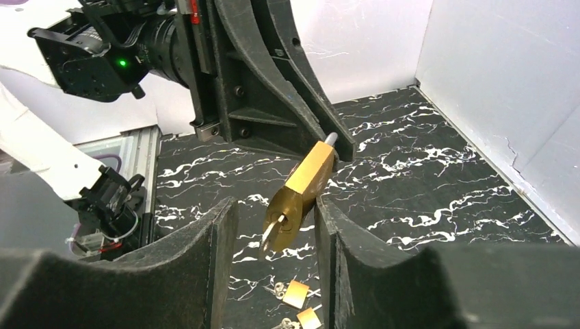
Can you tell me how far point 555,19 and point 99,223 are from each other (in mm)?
817

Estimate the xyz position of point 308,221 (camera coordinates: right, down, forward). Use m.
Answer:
(0.033, 0.101, 0.562)

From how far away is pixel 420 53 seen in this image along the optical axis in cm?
81.5

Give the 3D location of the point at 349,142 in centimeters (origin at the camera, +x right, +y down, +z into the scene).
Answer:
(3.6, -1.5, 18.1)

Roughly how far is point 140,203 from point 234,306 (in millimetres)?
302

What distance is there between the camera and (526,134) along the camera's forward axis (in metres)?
0.563

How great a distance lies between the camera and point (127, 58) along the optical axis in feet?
0.811

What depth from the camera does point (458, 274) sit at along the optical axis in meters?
0.034

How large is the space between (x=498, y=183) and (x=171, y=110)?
2.521 ft

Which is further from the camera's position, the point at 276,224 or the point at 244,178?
the point at 244,178

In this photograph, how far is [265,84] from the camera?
0.171m

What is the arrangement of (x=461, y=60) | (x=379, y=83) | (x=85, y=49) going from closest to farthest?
(x=85, y=49)
(x=461, y=60)
(x=379, y=83)

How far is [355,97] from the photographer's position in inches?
32.26

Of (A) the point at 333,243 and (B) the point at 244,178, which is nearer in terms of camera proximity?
(A) the point at 333,243

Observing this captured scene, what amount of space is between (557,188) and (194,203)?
680mm

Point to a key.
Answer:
[269, 239]

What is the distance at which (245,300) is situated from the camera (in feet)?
1.547

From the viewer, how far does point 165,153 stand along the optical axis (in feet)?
2.362
